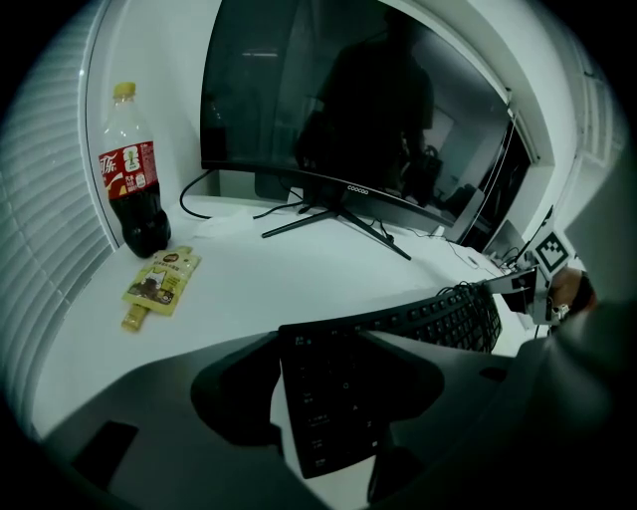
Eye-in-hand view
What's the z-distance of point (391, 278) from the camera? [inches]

Around 10.4 inches.

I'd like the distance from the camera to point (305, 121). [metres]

It's about 0.191 metres away.

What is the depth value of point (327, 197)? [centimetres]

I'd say 38.2 centimetres.

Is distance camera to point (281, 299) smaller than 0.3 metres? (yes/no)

yes

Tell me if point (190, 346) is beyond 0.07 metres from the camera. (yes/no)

yes

